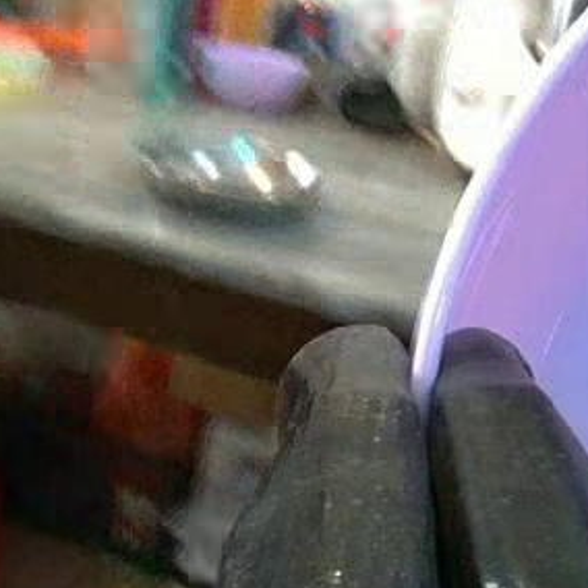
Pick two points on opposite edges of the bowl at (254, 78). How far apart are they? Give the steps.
True span: about 13.1 cm
Opposite edges: (197, 69), (306, 86)
Span in the image = sqrt((306 - 197)^2 + (86 - 69)^2) = 110 px
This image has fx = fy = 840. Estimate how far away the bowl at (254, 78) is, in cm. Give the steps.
Distance from the camera = focal length * true span / span in the image = 840 * 13.1 / 110 = 100.0 cm
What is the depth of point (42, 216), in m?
0.556
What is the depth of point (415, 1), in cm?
106.0
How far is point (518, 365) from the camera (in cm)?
8.3
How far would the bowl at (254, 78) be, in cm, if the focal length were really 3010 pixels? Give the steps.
Distance from the camera = focal length * true span / span in the image = 3010 * 13.1 / 110 = 358.5 cm
